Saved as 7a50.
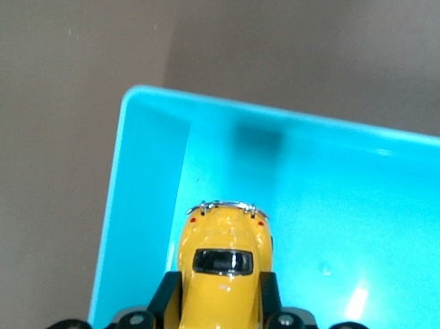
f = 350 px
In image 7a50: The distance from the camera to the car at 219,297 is 6 inches.
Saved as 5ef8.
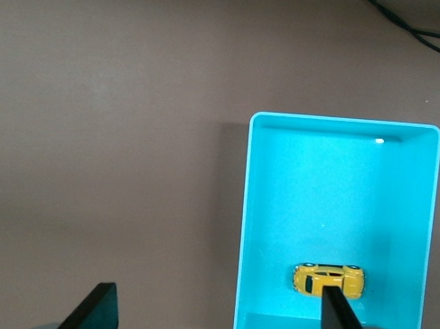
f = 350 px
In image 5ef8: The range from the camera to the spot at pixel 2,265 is 23 inches.
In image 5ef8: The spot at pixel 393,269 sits 19 inches from the camera.
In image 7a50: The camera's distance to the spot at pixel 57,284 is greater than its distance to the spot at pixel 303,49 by 3 inches.
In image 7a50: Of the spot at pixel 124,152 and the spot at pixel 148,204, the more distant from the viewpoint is the spot at pixel 148,204.
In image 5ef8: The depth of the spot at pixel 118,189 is 22 inches.
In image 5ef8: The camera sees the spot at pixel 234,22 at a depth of 21 inches.
